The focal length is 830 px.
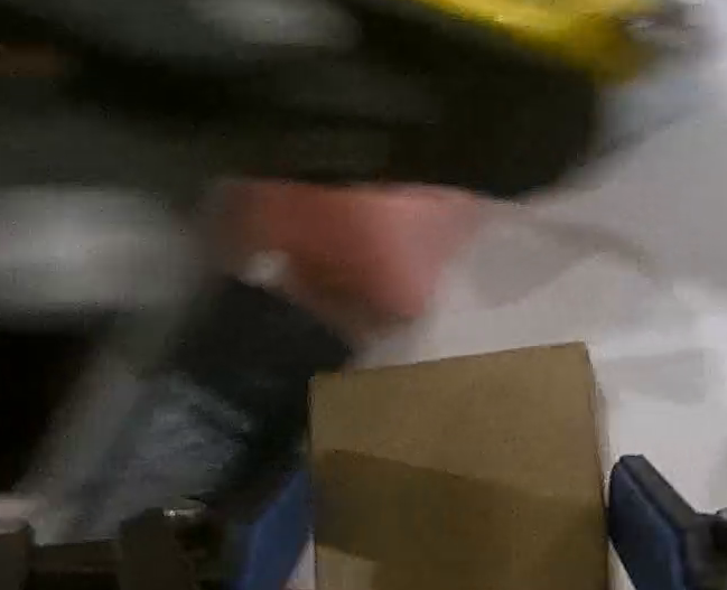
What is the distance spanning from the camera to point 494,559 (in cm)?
12.6

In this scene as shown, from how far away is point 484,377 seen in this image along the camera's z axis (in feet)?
0.454

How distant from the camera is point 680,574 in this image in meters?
0.093

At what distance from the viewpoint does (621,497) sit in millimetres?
123

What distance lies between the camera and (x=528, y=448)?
0.132 meters

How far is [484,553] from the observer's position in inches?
5.00

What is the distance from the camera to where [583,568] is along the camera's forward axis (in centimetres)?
12.3

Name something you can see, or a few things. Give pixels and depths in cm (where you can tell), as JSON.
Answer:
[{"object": "dark cylinder", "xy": [242, 352]}, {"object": "brown cardboard cube", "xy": [466, 508], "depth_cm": 13.0}]
